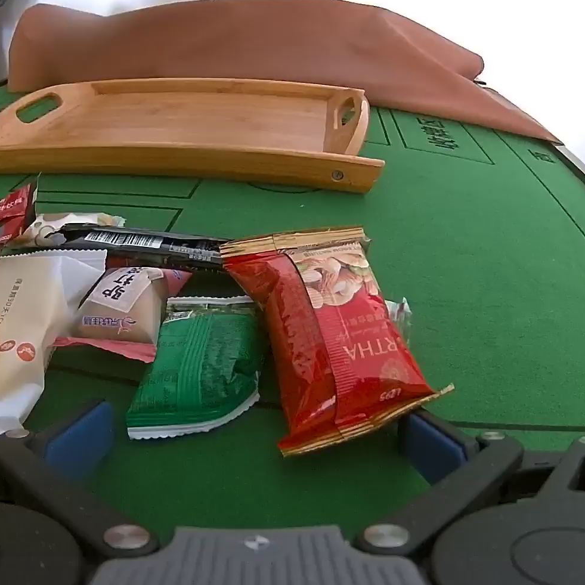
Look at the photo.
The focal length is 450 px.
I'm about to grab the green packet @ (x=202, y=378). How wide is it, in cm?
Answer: 4.0
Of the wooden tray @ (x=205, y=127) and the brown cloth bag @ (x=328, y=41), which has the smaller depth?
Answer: wooden tray
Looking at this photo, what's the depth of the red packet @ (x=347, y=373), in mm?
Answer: 137
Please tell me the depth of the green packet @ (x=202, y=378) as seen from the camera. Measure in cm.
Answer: 15.0
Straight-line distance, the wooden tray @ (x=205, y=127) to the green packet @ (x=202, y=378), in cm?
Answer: 30.4
